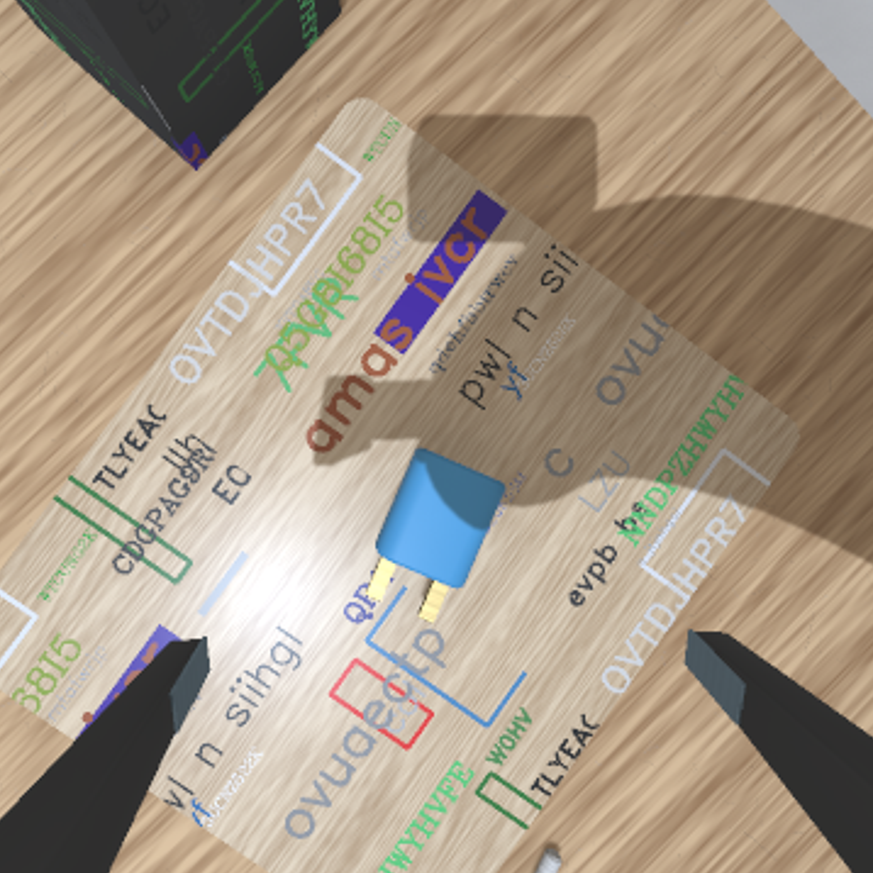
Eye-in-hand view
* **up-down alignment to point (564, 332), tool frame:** 6.1 centimetres up
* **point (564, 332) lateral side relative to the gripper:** right
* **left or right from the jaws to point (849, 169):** right
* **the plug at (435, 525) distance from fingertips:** 8.0 centimetres
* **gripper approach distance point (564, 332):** 12.3 centimetres
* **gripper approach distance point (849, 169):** 14.6 centimetres
